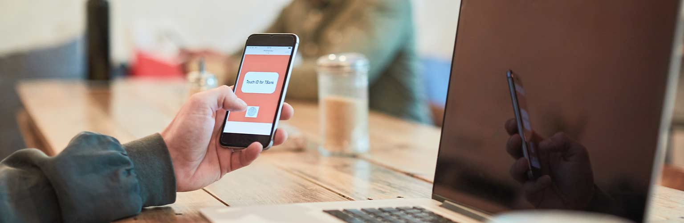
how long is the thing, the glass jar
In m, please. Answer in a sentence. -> Measured along its longest side, the glass jar is about 0.14m.
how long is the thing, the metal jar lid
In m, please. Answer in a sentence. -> Measured along its longest side, the metal jar lid is about 0.07m.
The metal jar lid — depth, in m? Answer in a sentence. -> The camera's distance to the metal jar lid comes out to 1.40m.
